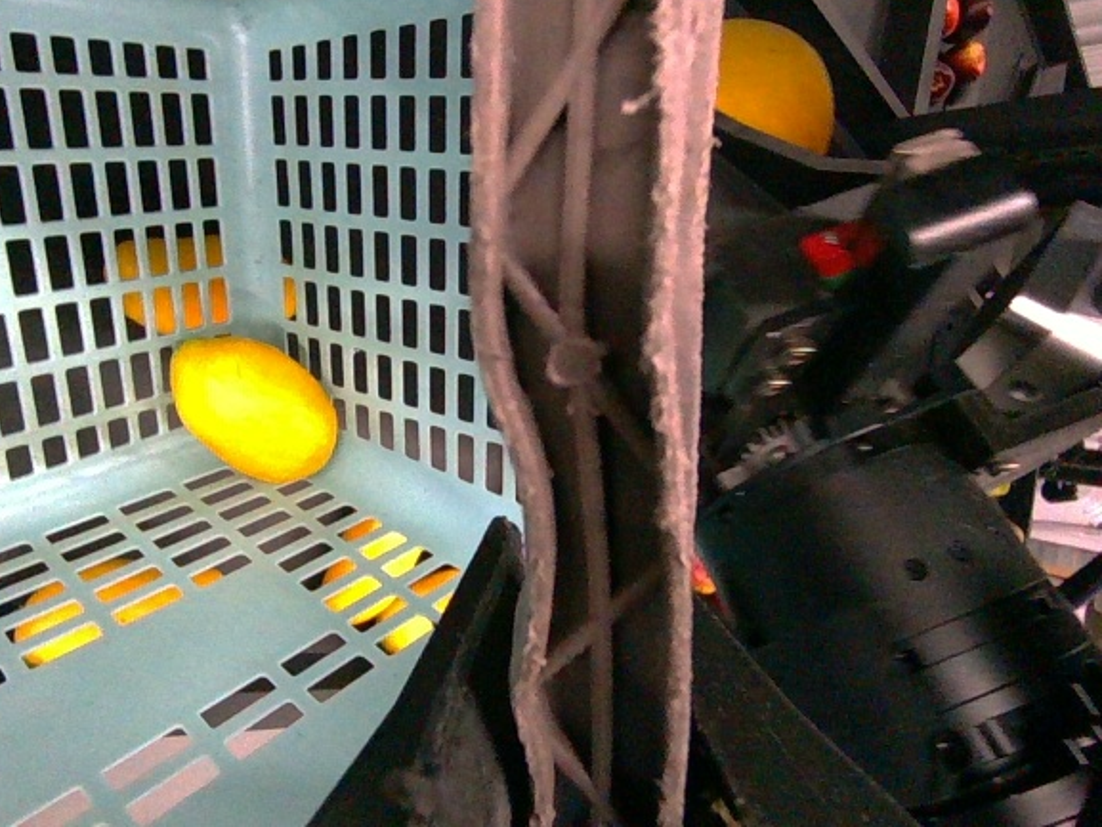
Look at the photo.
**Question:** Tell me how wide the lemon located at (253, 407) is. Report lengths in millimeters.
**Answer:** Around 50 mm.

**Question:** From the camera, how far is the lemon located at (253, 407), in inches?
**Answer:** Around 12.4 in.

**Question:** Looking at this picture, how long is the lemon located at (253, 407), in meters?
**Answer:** Around 0.079 m.

